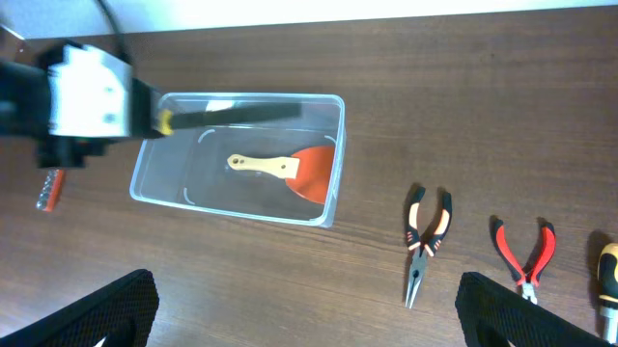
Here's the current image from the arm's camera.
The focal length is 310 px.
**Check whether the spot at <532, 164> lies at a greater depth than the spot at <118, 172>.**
No.

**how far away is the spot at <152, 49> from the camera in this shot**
Around 72.6 centimetres.

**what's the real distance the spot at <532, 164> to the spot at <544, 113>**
Around 8.4 centimetres.

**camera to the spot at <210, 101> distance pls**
Around 52.3 centimetres.

